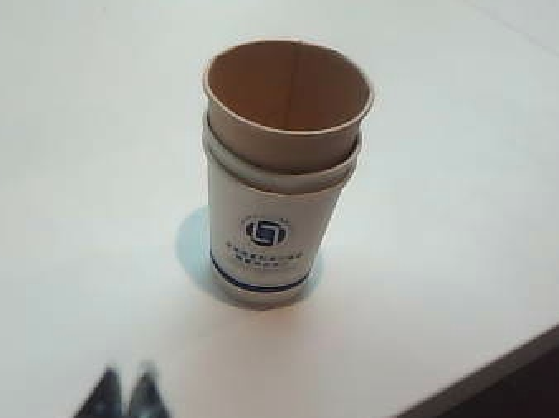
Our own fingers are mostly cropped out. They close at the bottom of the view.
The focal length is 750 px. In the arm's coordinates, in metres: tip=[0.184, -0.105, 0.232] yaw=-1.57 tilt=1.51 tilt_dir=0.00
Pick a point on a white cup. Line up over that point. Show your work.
White cup: pixel (265, 233)
Going straight down, the gripper lands: below the picture
Error right in the picture ~ 0.038 m
Error up in the picture ~ 0.200 m
Picture right, in the arm's axes = (cos(yaw), sin(yaw)) = (cos(-1.57), sin(-1.57)) = (0.001, -1.000)
Picture up, in the arm's axes = (-sin(yaw), cos(yaw)) = (1.000, 0.001)
Move = error right * picture right + error up * picture up = 0.038 * (0.001, -1.000) + 0.200 * (1.000, 0.001) = (0.200, -0.038) m
Target = tip + move = (0.184, -0.105) + (0.200, -0.038) = (0.384, -0.143) m
Distance to move = sqrt(0.200**2 + (-0.038)**2) = 0.204 m
Lined up before moving (within 0.02 m)? 0.204 >= 0.02, so no
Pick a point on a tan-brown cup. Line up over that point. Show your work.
Tan-brown cup: pixel (290, 103)
Going straight down, the gripper lands: below the picture
Error right in the picture ~ 0.052 m
Error up in the picture ~ 0.256 m
Picture right, in the arm's axes = (cos(yaw), sin(yaw)) = (cos(-1.57), sin(-1.57)) = (0.001, -1.000)
Picture up, in the arm's axes = (-sin(yaw), cos(yaw)) = (1.000, 0.001)
Move = error right * picture right + error up * picture up = 0.052 * (0.001, -1.000) + 0.256 * (1.000, 0.001) = (0.256, -0.052) m
Target = tip + move = (0.184, -0.105) + (0.256, -0.052) = (0.440, -0.157) m
Distance to move = sqrt(0.256**2 + (-0.052)**2) = 0.261 m
Lined up before moving (within 0.02 m)? 0.261 >= 0.02, so no
